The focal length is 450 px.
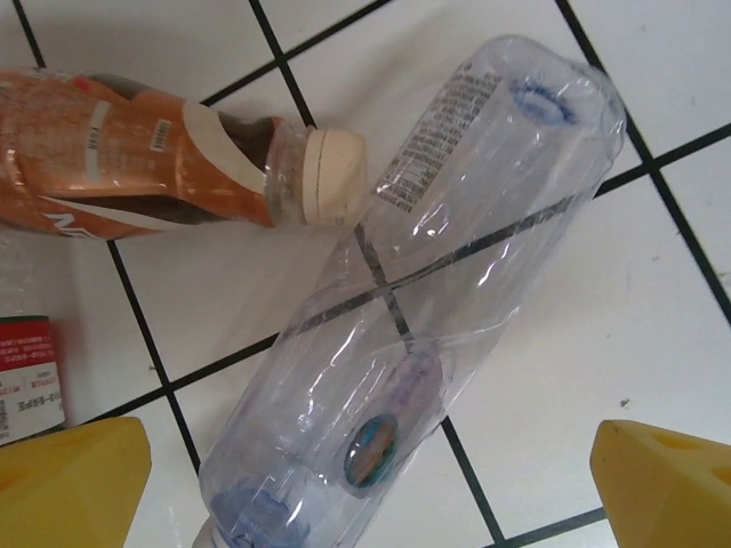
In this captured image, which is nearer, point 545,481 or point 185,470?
point 545,481

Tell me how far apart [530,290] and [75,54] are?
0.216 meters

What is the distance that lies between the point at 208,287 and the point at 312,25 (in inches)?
4.39

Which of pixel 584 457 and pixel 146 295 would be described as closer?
pixel 584 457

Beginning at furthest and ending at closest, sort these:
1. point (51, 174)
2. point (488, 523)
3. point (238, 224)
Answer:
point (238, 224) → point (488, 523) → point (51, 174)

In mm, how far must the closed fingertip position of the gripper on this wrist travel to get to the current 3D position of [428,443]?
78

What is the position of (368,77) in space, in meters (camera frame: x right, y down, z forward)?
(0.002, -0.076, 0.171)

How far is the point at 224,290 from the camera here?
0.593 ft

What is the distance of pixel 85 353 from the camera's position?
19.3 cm

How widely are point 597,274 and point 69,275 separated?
21.3 cm

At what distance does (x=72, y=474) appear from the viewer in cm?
7.1

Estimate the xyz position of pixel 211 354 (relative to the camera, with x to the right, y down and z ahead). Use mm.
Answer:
(-61, 31, 182)

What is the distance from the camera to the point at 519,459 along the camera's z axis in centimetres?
15.7

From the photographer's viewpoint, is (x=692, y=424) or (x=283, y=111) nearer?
(x=692, y=424)

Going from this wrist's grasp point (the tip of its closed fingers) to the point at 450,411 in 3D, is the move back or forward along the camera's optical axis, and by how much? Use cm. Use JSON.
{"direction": "forward", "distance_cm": 6.9}

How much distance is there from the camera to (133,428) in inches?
3.48

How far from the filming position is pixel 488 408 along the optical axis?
0.160 metres

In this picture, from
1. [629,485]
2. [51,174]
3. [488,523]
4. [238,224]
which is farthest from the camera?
[238,224]

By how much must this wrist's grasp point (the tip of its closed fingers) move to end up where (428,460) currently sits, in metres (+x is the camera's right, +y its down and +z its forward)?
(0.022, 0.033, 0.070)

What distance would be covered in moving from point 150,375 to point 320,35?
153 mm

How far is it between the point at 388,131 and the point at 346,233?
4.1 centimetres

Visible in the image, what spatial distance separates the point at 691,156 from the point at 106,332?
232mm

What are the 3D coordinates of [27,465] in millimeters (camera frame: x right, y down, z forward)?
(-53, 30, 70)

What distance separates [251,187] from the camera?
0.465 ft

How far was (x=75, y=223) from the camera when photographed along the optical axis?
148 millimetres

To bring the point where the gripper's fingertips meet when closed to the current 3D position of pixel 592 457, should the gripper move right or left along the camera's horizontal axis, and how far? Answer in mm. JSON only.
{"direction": "right", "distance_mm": 47}

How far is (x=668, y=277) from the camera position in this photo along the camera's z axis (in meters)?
0.149
